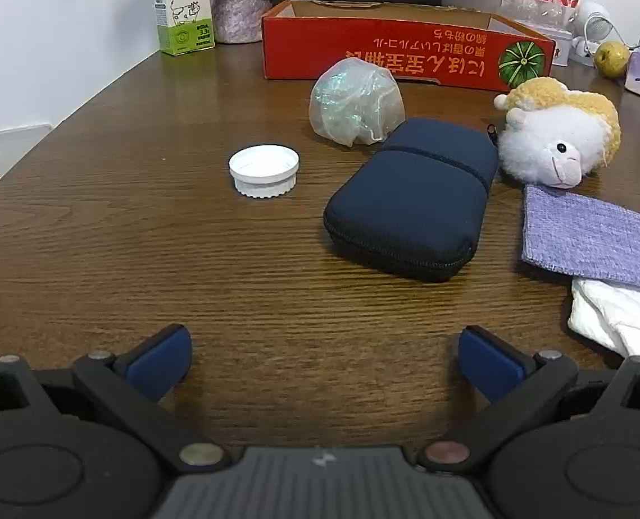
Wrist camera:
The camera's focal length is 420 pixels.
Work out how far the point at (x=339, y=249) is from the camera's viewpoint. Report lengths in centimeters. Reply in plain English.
It's 20.7 cm away.

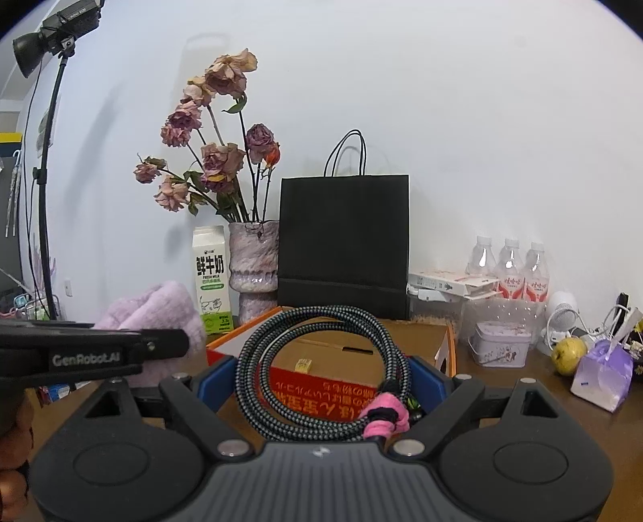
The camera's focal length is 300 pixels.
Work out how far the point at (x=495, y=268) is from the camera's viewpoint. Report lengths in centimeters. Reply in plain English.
It's 54.7 cm away.

